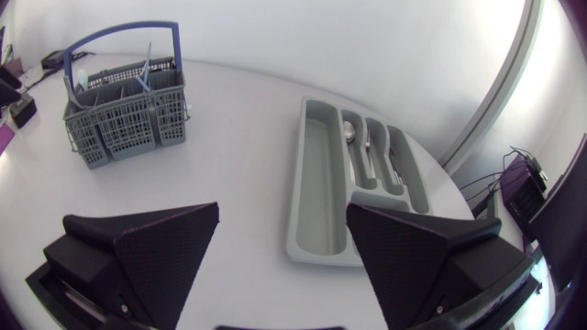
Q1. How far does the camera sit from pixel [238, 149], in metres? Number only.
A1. 0.382

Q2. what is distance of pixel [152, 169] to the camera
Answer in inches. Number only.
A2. 11.8

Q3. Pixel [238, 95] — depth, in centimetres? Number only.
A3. 51.4

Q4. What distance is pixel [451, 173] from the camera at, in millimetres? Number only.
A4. 527

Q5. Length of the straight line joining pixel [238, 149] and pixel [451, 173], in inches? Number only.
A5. 25.9

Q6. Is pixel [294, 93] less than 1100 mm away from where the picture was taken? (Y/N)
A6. Y

